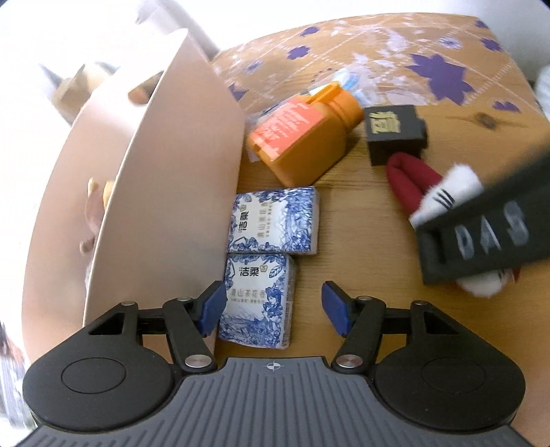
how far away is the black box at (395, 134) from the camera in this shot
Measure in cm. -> 15.4
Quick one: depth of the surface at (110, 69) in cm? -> 37.8
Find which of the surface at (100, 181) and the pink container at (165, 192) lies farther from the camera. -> surface at (100, 181)
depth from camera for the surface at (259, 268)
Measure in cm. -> 17.8
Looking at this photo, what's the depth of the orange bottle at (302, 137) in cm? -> 16.2
